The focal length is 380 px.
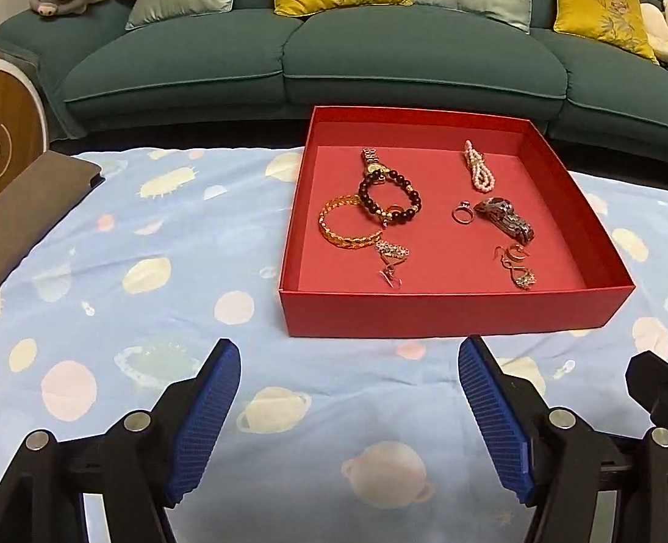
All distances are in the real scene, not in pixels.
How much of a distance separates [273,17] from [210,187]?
32.59 inches

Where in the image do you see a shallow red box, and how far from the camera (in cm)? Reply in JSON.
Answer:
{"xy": [445, 312], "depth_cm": 21.8}

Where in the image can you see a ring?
(462,211)

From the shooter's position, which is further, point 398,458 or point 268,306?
point 268,306

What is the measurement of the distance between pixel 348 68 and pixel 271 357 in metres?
0.734

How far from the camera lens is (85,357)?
0.232 m

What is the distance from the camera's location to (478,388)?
9.7 cm

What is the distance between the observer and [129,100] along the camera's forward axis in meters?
0.836

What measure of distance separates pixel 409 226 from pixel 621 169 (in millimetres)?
1231

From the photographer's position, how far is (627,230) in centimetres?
30.5

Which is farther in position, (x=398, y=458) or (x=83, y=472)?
(x=398, y=458)

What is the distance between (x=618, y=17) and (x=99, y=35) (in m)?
1.757

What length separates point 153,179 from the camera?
0.369m

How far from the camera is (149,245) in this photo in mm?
303

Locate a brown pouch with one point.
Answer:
[24, 217]

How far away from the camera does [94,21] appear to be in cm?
86.3

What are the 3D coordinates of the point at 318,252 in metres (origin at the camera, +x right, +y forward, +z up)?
(-0.012, 0.294, 0.015)

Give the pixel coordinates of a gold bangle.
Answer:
(347, 222)

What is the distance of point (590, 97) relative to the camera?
709mm

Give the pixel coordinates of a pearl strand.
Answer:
[477,165]

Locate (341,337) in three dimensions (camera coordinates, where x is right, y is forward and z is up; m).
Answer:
(0.005, 0.244, -0.043)

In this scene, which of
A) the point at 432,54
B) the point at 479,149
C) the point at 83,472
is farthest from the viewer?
the point at 432,54

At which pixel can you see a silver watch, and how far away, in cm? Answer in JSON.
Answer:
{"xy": [509, 217], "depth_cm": 29.7}
